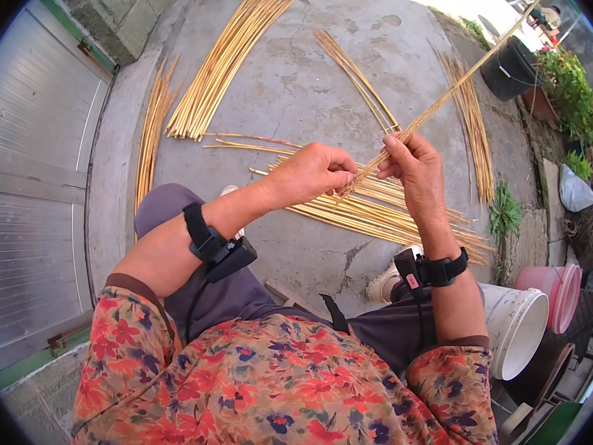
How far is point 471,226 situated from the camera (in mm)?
739

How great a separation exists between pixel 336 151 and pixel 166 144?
70.4 cm

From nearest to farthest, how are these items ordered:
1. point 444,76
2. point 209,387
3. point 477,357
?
point 209,387
point 477,357
point 444,76

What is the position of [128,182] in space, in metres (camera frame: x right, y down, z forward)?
(-0.587, -0.138, 0.630)

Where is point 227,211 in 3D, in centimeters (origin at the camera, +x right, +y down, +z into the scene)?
(-7.3, -1.1, 23.3)

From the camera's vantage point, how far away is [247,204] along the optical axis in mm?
235

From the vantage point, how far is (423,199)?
235 mm

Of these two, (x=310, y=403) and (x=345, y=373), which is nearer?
(x=310, y=403)

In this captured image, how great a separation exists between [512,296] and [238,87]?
3.853ft

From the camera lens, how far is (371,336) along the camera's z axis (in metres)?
0.37

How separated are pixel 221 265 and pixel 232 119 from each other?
603 mm

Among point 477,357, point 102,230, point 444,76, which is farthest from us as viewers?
point 444,76

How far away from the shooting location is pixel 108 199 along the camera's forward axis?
61.8 cm

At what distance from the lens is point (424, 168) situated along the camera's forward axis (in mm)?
232

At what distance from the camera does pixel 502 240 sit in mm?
720

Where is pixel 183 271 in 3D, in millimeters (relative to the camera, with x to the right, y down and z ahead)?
(-129, 55, 233)

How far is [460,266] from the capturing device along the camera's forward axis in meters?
0.23

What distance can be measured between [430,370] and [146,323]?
33.4 centimetres

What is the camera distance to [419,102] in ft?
2.46

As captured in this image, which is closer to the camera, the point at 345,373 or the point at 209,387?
the point at 209,387

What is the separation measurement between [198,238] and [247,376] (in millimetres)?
150

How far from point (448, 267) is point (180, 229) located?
31.6cm
